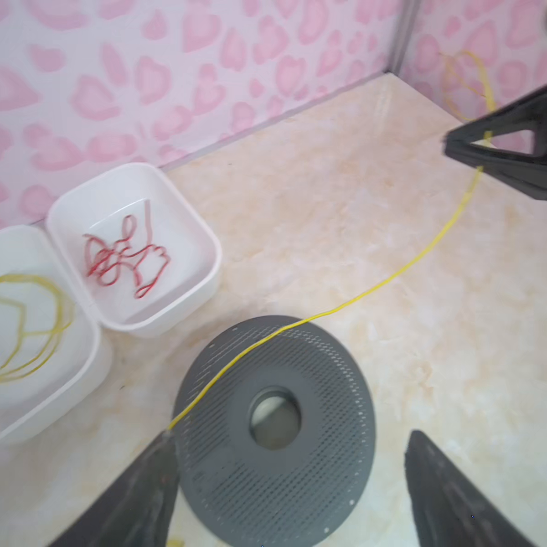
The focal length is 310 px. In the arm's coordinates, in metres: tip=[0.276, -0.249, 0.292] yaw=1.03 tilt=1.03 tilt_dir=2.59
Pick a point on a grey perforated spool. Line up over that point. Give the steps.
Grey perforated spool: pixel (326, 379)
Spot straight below the gripper: (280, 471)
Error right in the picture ≈ 0.048 m
Error up in the picture ≈ 0.075 m
Picture right, in the arm's axes = (cos(yaw), sin(yaw)) = (cos(1.03), sin(1.03)) = (0.515, 0.857)
Picture up, in the arm's axes = (-sin(yaw), cos(yaw)) = (-0.857, 0.515)
Move = error right × picture right + error up × picture up = 0.048 × (0.515, 0.857) + 0.075 × (-0.857, 0.515) = (-0.040, 0.080) m
Goal = tip + move = (0.276, -0.249) + (-0.040, 0.080) = (0.236, -0.169) m
Distance to move = √((-0.040)² + 0.080²) = 0.089 m
Lined up to begin with (within 0.02 m)? 0.089 ≥ 0.02, so no
